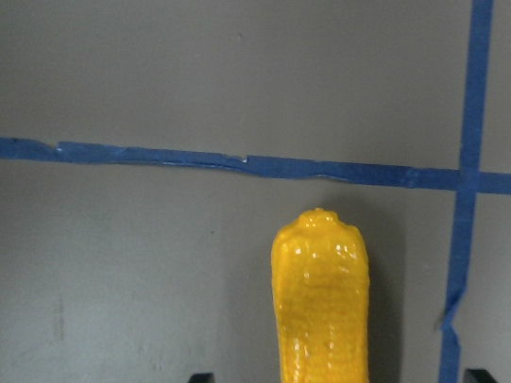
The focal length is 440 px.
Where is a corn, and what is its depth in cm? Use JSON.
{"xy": [319, 255], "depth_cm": 17.3}
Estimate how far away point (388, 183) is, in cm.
20.4
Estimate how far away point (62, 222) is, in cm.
20.7
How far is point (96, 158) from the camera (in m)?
0.204
